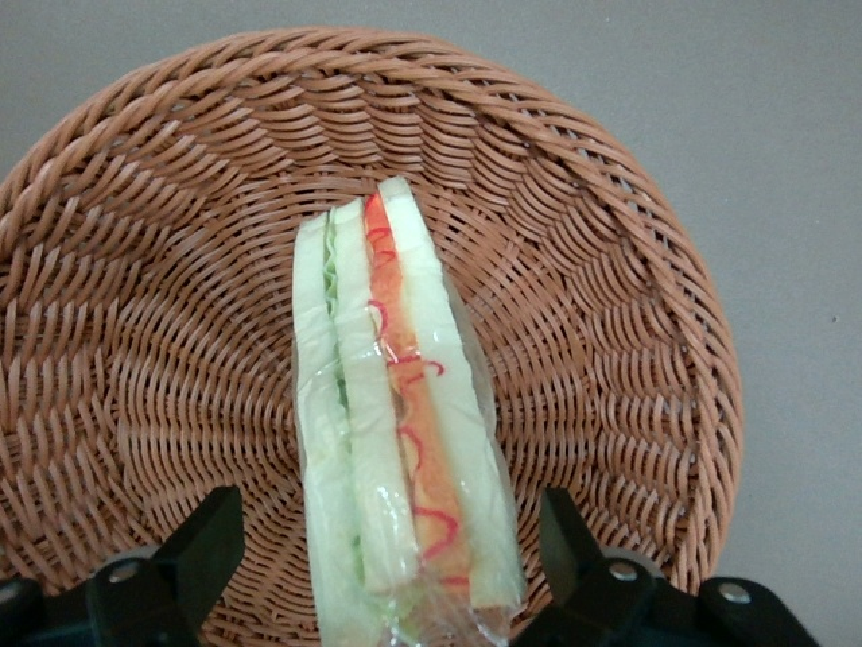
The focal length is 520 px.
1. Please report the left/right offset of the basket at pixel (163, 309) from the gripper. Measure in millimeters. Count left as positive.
+104
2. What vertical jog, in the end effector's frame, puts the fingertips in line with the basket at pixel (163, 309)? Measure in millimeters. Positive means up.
+51
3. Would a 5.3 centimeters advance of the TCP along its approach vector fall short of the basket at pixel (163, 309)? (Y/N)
Y
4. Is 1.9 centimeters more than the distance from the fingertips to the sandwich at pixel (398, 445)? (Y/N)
N
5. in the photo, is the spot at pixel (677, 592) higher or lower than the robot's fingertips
lower
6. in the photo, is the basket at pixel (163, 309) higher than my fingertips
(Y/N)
Y
